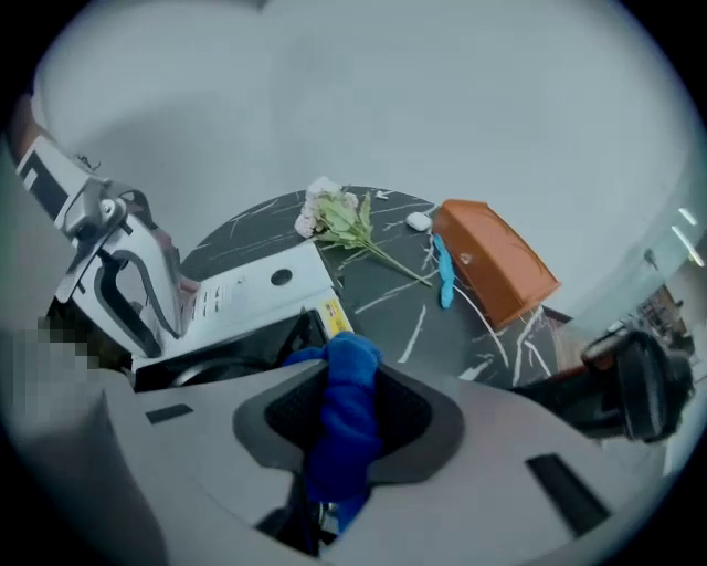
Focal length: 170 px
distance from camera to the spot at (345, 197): 309 millimetres
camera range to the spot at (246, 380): 63 millimetres
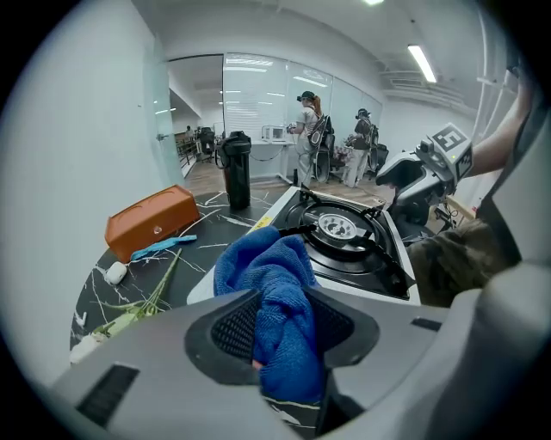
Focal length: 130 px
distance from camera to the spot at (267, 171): 2468 millimetres
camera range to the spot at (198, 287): 117 millimetres
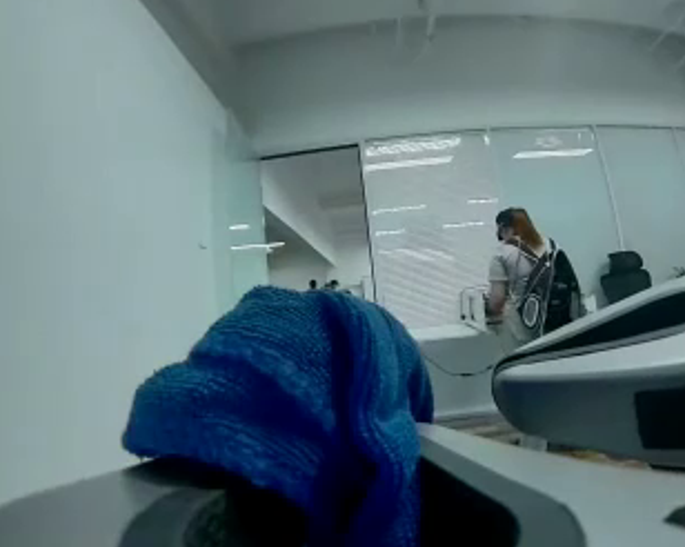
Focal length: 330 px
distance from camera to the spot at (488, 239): 2570 millimetres
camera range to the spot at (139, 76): 1283 millimetres
